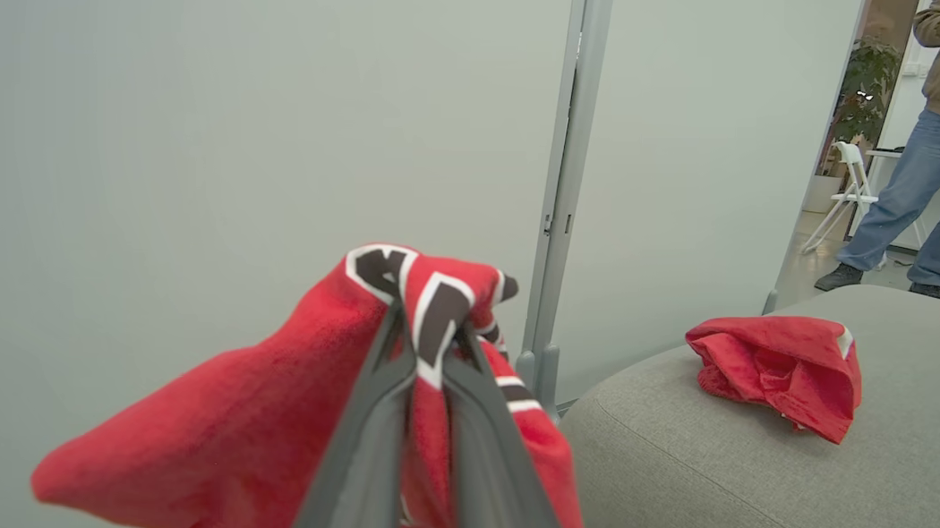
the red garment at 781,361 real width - 10.0 cm
